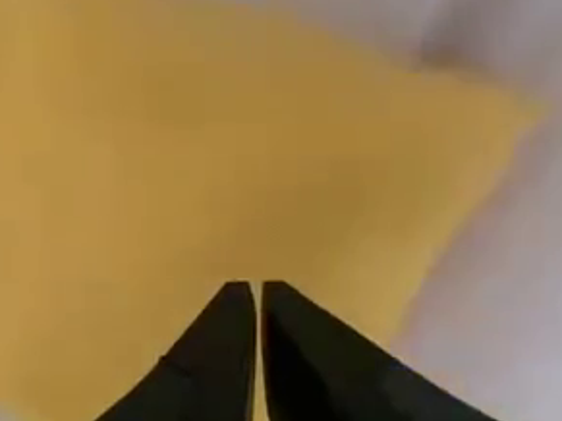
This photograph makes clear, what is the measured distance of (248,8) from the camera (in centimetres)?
12.6

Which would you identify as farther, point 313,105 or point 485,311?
point 485,311

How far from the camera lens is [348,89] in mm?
131

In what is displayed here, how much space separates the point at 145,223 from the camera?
0.462 ft

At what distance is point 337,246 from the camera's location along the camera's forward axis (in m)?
0.14

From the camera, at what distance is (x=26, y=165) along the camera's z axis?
13.4 centimetres

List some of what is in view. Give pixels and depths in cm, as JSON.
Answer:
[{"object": "yellow napkin", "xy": [20, 176], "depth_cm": 13.5}]

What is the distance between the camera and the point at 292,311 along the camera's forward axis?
8.8cm

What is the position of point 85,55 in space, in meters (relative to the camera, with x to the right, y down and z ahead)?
(-0.041, -0.033, 0.126)

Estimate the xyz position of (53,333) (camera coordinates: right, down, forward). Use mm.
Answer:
(-57, 31, 151)

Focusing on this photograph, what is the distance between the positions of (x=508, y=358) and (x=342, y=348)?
4.06 inches

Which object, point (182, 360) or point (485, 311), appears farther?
point (485, 311)

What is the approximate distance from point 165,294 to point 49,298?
0.03m

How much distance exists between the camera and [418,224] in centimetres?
14.5

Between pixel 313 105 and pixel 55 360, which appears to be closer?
pixel 313 105

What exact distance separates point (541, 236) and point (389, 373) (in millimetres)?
92

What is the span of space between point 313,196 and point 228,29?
0.04m

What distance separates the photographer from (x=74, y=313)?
0.15 metres
